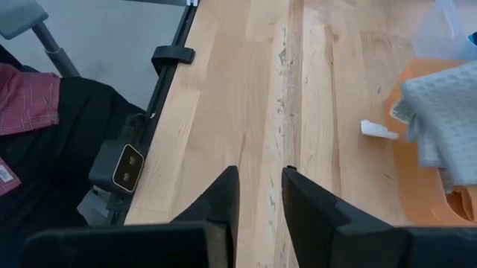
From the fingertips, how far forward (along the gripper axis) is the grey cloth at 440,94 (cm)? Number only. 11.0
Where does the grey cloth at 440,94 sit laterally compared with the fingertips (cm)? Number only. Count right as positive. +16.0
